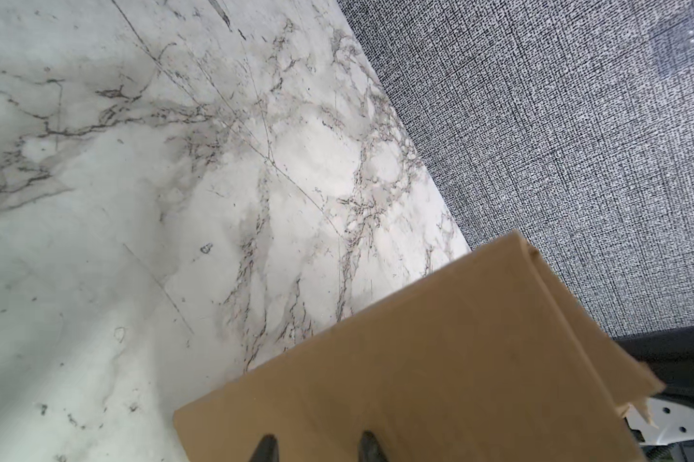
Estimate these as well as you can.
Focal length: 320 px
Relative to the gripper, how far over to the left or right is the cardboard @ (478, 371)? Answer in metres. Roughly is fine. Right by 0.04 metres.
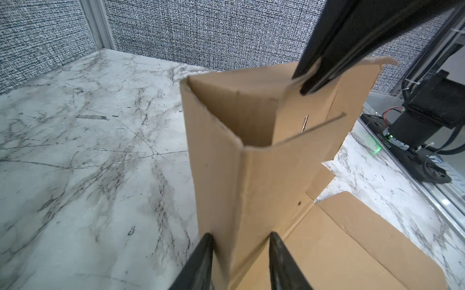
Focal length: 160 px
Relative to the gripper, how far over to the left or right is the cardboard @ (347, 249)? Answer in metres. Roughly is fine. Right by 0.12 metres.
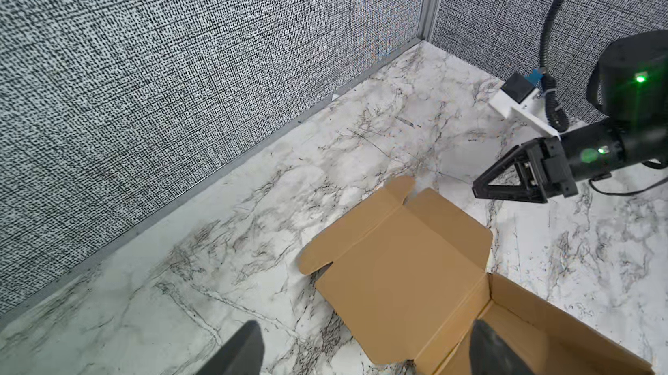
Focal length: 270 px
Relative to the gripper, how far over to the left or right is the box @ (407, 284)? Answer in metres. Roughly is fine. Right by 0.05 metres.
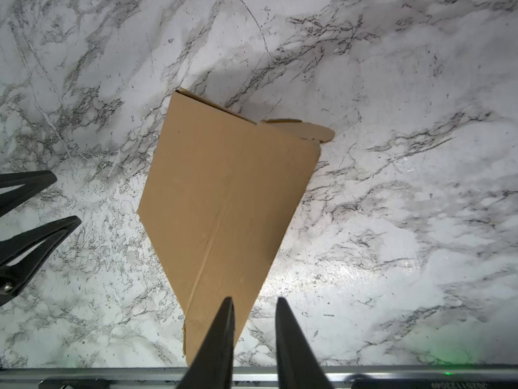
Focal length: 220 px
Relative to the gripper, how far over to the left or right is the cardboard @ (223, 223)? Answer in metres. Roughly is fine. Left by 0.03 metres.
